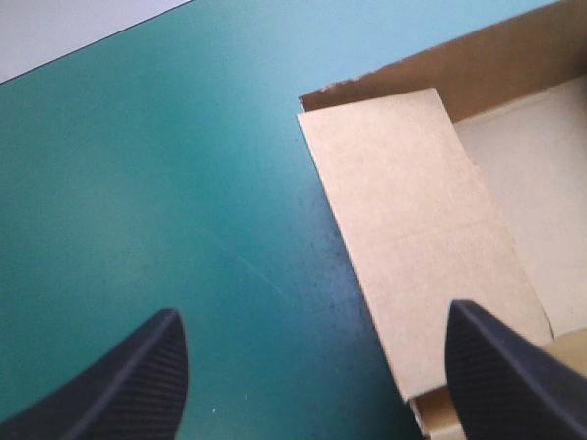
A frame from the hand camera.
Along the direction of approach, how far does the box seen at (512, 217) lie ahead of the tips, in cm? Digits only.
22.9
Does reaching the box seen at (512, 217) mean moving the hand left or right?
right
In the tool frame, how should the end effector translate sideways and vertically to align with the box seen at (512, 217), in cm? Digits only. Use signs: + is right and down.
(14.7, 5.7)
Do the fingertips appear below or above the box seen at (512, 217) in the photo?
below
